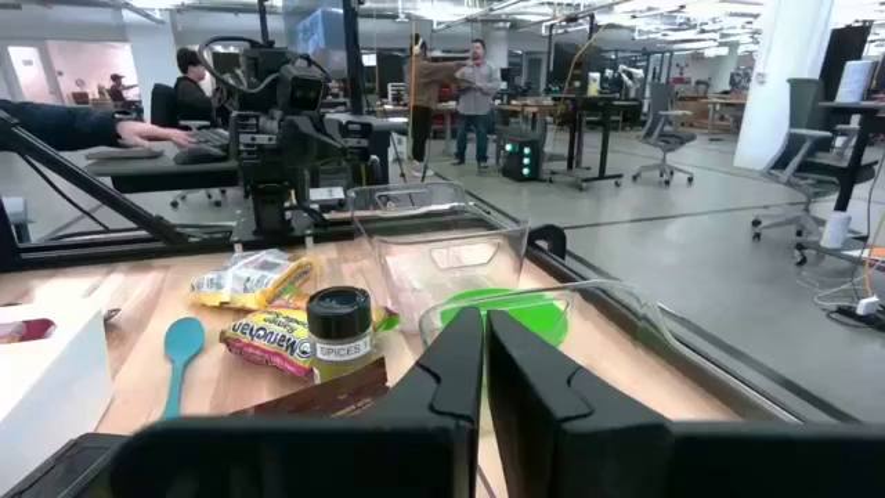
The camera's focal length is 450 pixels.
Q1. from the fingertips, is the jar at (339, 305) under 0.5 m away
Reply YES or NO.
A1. YES.

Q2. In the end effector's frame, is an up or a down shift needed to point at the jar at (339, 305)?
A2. Down.

